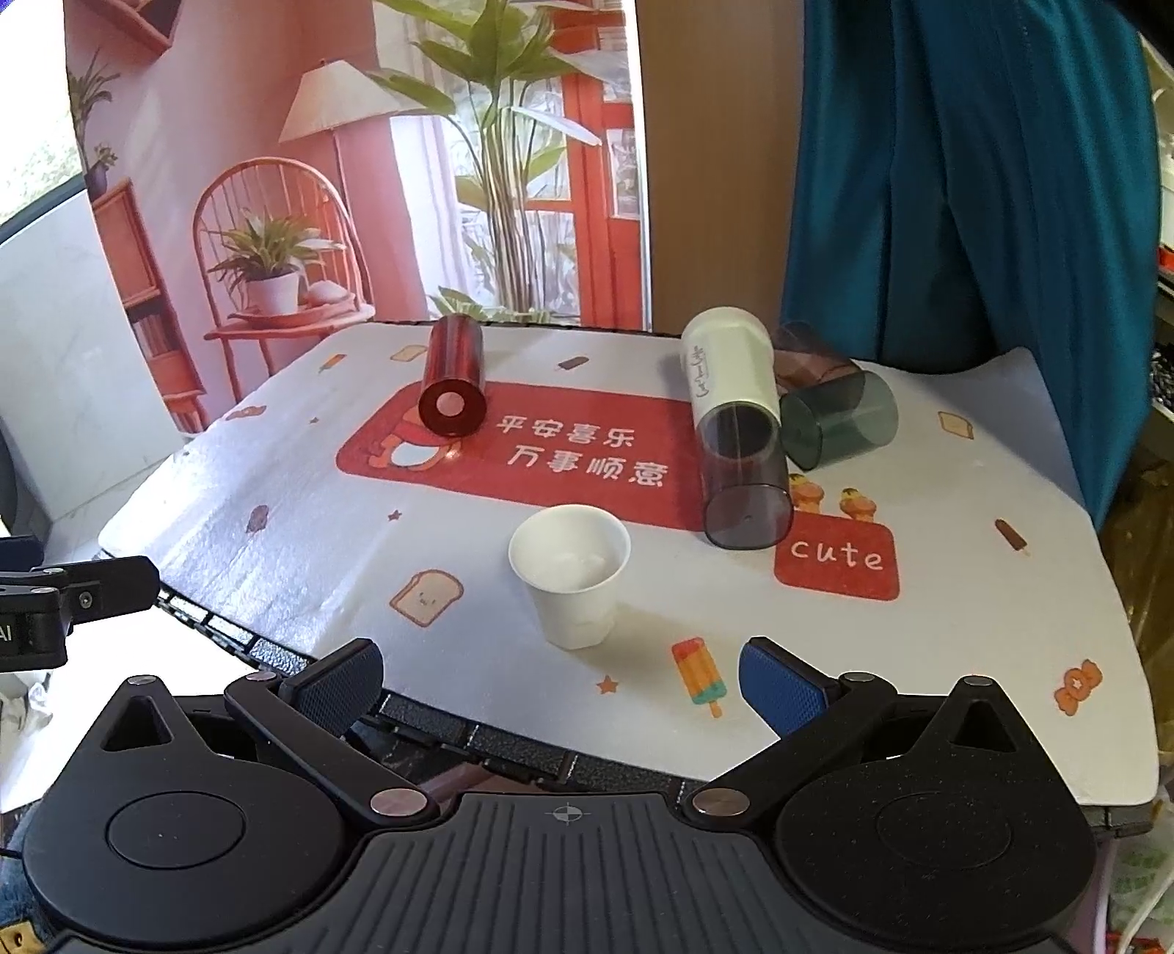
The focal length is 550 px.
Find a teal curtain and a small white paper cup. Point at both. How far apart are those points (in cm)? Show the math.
Teal curtain: at (954, 184), depth ~ 32.9 cm
Small white paper cup: at (571, 574), depth ~ 32.1 cm
Difference in the image plane ~ 48.1 cm
Depth difference = 32.9 - 32.1 = 0.8 cm
Straight-line distance = sqrt(difference in the image plane**2 + depth difference**2) = sqrt(48.1**2 + 0.8**2) = 48.1 cm
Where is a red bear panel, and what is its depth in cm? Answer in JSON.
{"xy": [551, 456], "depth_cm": 46.9}
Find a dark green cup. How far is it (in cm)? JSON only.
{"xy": [841, 420], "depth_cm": 39.2}
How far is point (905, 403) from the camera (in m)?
0.490
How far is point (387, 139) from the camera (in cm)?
70.0
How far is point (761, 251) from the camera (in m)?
0.589
